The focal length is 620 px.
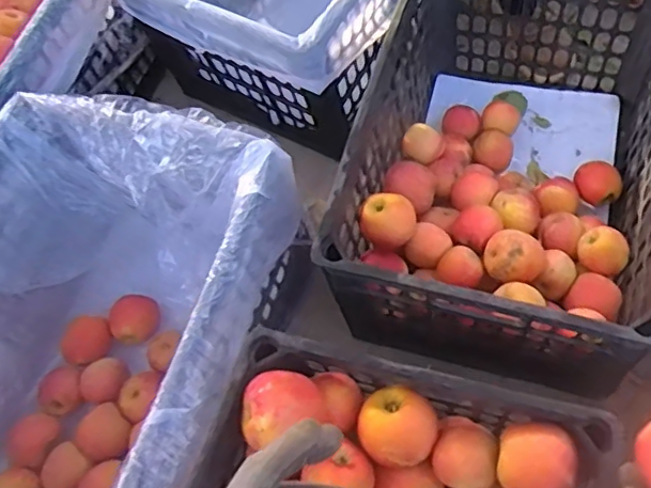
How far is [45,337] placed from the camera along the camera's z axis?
3.033ft

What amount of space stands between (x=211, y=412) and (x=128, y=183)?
0.30m

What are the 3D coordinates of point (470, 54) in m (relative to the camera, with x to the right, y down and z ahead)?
(0.236, -0.308, 0.963)

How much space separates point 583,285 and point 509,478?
27.2cm

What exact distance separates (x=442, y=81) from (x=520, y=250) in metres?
0.42

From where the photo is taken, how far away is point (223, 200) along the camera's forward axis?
2.635ft

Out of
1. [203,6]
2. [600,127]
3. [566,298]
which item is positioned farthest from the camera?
[600,127]

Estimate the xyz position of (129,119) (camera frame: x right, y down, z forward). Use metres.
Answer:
(-0.221, -0.144, 0.721)

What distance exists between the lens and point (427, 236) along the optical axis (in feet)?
2.42

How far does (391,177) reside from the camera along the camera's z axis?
0.80m

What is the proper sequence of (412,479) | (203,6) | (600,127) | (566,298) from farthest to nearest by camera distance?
1. (600,127)
2. (203,6)
3. (566,298)
4. (412,479)

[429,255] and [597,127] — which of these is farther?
[597,127]

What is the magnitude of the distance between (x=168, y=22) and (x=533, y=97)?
0.57m

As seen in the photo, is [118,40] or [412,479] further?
[118,40]

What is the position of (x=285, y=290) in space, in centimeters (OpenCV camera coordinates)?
(-5.3, 6.4, 87.7)

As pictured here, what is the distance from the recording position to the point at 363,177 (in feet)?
2.39

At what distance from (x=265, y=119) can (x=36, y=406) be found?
0.53 meters

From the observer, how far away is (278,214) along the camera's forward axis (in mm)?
718

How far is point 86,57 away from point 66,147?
21.7 cm

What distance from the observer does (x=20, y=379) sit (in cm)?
84.9

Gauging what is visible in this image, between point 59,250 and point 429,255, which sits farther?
point 59,250

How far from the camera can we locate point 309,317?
0.90m

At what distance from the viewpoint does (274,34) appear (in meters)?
0.77
